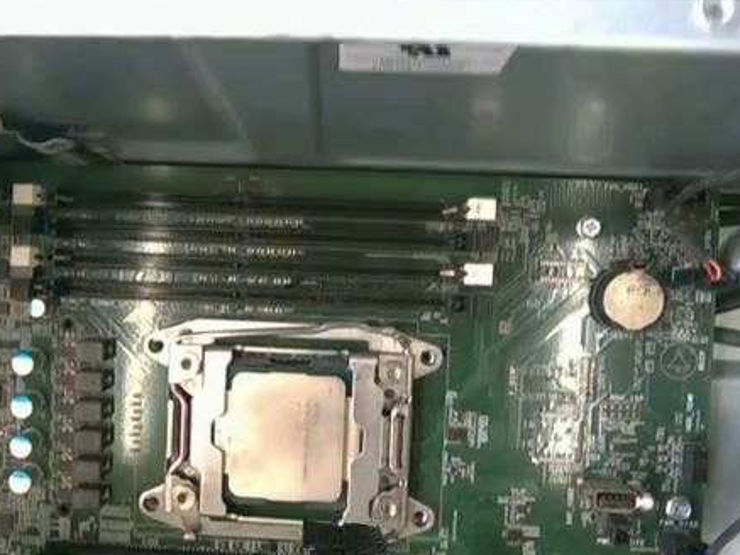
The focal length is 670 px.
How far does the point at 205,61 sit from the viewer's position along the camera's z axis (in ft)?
0.422

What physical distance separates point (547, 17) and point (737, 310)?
0.210 meters

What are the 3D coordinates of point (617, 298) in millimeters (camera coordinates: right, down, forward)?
(82, 7, 233)

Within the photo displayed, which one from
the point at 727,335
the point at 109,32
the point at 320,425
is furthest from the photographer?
the point at 727,335

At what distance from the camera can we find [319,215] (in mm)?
232

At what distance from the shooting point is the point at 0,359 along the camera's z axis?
227 mm

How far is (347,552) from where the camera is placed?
13.7 cm

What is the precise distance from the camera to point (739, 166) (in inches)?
8.29

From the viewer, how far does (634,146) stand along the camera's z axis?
0.191m

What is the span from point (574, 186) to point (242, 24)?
0.584 feet

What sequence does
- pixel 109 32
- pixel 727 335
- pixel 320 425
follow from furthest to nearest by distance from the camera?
pixel 727 335 → pixel 320 425 → pixel 109 32

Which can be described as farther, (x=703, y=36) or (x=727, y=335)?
(x=727, y=335)

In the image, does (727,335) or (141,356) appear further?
(727,335)

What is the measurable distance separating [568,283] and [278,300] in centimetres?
10.0

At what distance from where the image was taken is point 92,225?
0.227m

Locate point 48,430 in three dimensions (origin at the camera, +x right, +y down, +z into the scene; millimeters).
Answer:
(-115, 55, 227)

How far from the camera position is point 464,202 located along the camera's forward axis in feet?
0.740

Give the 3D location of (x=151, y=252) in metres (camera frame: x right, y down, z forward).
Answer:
(-0.076, -0.009, 0.229)

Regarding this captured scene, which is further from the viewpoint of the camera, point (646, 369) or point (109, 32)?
point (646, 369)

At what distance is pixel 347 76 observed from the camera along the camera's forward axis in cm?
13.5

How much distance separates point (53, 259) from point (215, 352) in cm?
6.4

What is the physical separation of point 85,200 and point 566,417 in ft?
0.603

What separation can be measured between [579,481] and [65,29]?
217 mm
